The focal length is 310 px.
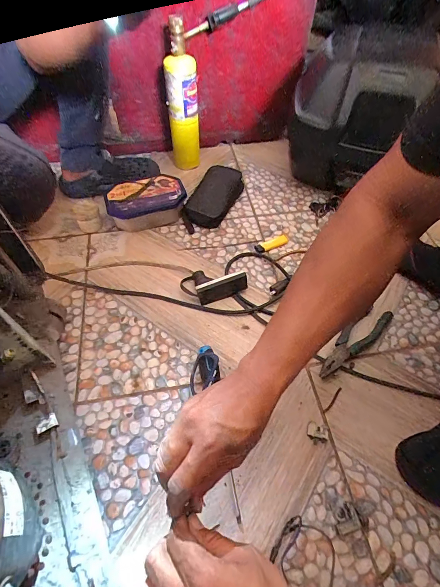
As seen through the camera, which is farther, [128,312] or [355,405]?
[128,312]

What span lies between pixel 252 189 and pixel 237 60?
31.2cm

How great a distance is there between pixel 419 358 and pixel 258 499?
1.262 feet

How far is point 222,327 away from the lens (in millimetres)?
603

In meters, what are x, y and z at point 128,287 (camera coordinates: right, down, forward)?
(-0.192, -0.012, 0.658)

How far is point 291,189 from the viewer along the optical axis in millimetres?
865

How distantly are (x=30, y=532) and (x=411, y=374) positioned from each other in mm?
599

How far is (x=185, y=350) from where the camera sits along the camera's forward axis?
575mm

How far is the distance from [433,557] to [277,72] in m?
1.046

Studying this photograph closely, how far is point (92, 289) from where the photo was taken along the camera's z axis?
64.7 centimetres

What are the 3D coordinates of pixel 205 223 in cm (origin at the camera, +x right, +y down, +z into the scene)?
(-3.4, -17.1, 76.3)

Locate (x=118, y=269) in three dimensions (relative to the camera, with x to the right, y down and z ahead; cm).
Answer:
(-22.1, -5.2, 68.7)

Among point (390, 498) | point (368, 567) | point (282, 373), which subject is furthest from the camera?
point (390, 498)

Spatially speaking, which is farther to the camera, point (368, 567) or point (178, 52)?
point (178, 52)

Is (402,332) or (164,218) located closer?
(402,332)

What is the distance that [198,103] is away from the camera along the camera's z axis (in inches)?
31.14

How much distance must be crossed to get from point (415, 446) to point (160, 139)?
953 millimetres

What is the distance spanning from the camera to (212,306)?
0.633m

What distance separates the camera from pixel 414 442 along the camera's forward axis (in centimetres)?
49.3

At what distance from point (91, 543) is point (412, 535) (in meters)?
0.417

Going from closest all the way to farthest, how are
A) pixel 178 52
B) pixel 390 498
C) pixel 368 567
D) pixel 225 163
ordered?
pixel 368 567 < pixel 390 498 < pixel 178 52 < pixel 225 163

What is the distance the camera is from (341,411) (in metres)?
0.522

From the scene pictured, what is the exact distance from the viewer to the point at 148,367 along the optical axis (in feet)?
1.826
